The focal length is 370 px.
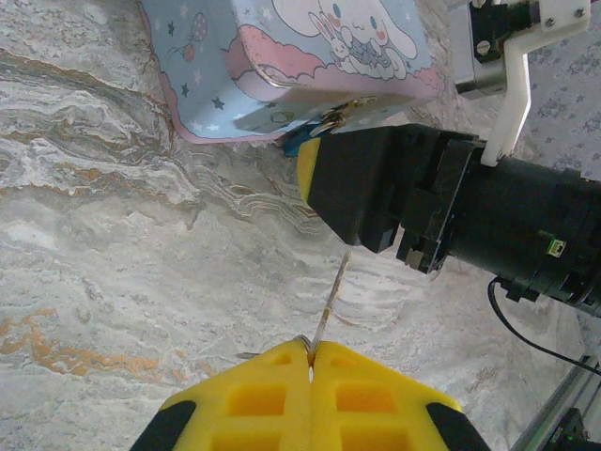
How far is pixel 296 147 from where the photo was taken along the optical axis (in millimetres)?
243

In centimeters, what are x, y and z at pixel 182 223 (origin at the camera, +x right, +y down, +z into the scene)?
(-6.4, -0.2, 19.1)

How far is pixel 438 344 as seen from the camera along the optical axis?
1.087ft

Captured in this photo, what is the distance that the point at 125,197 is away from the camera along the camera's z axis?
6.86 inches

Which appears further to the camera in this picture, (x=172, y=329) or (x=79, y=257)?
(x=172, y=329)

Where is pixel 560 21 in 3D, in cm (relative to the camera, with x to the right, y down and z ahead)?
(9.8, -7.9, 14.0)

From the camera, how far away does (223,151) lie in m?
0.217

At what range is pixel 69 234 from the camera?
0.156 metres

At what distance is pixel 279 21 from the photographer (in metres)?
0.160

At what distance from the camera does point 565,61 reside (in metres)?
0.708

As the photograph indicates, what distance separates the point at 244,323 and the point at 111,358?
0.225ft

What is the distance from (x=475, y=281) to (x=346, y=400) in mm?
382

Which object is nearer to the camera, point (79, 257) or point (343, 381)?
point (343, 381)

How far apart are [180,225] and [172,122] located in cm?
5.7

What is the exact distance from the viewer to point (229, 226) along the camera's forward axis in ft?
0.689

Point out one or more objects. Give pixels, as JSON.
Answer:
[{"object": "thin metal key", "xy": [332, 293]}, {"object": "padlock", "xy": [293, 144]}]

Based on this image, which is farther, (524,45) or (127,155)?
(127,155)

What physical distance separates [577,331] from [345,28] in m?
0.692
